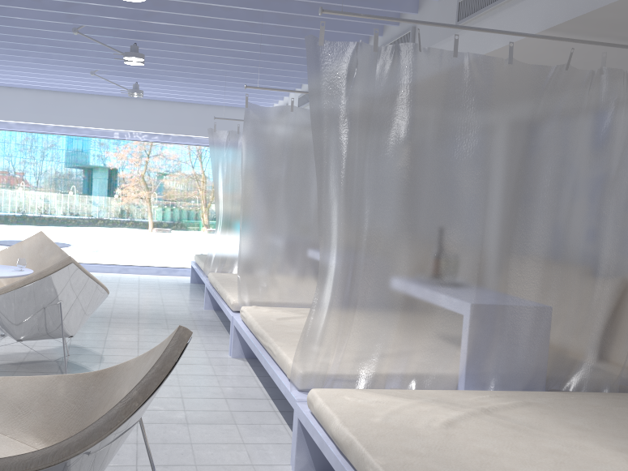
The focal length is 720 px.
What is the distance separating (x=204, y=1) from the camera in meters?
4.81

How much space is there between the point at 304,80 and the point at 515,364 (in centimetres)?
514

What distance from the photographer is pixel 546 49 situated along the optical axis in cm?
365

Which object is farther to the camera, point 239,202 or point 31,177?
point 31,177

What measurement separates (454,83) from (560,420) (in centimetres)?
147

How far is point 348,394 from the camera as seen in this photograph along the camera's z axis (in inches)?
115

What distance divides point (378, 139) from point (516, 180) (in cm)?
70

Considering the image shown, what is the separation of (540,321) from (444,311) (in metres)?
0.47

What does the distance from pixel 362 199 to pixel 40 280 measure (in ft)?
6.79

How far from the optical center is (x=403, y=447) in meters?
2.31

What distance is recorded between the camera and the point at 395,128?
3.13 m

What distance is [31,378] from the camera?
252 centimetres

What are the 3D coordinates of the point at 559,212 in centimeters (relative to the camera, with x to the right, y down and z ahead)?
(111, -10, 333)

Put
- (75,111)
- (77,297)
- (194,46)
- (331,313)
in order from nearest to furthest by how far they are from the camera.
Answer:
(331,313) → (77,297) → (194,46) → (75,111)

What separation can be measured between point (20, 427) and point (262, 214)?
120 inches

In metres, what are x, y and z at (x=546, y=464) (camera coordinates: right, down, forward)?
(0.72, 0.71, 2.26)

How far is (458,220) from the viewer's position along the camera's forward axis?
10.6 ft

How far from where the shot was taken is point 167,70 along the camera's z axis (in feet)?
24.6

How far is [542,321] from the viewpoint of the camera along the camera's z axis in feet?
11.0

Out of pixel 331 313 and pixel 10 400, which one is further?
pixel 331 313

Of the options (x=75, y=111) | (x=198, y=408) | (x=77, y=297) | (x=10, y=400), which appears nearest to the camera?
(x=10, y=400)

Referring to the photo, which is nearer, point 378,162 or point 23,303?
point 378,162

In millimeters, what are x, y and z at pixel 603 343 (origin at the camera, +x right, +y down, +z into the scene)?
(1353, 506, 3441)
